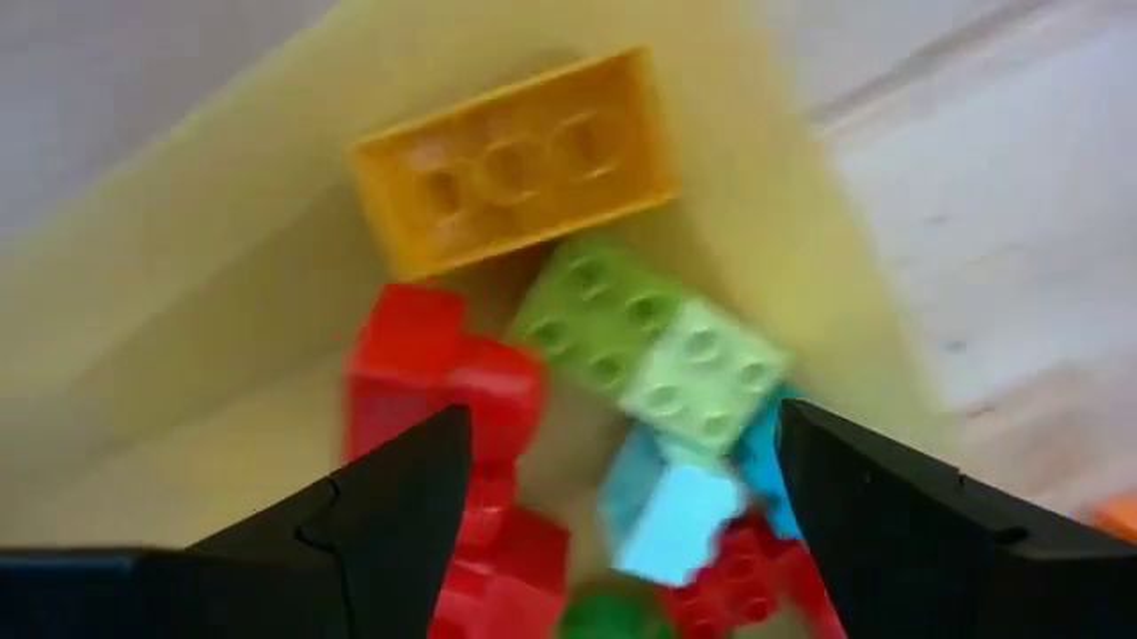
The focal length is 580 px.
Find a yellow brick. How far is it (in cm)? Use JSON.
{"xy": [516, 160], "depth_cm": 12.0}
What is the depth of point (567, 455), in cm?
17.0
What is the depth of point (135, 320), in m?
0.15
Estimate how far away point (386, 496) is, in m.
0.07
